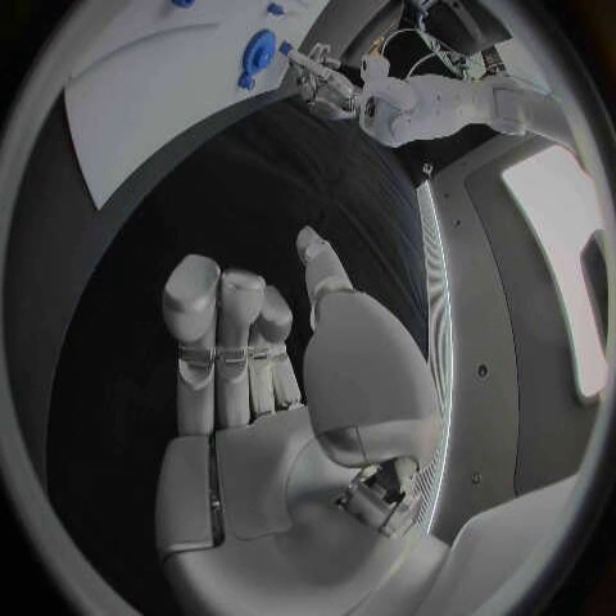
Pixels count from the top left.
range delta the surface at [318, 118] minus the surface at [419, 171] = -121 cm
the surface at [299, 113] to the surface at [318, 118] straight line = 22 cm
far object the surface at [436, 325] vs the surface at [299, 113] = The surface at [436, 325]
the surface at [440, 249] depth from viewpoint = 186 cm
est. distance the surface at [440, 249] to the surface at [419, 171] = 137 cm
